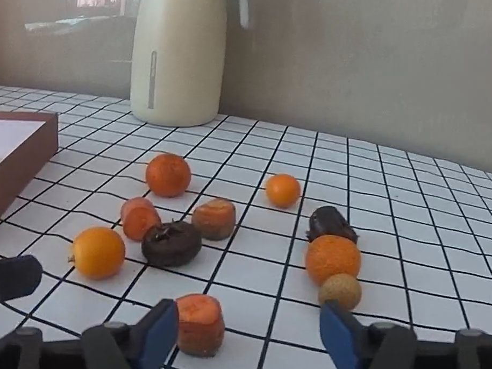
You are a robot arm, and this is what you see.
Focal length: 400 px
### I'd like to know the width of the dark fruit at <173, 245>. In cm, please.
4.2 centimetres.

### the brown fruit at <212, 218>, width
In cm, please.
3.4 centimetres.

### Farther one, the orange at <332, 254> or the brown fruit at <212, 218>?
The brown fruit.

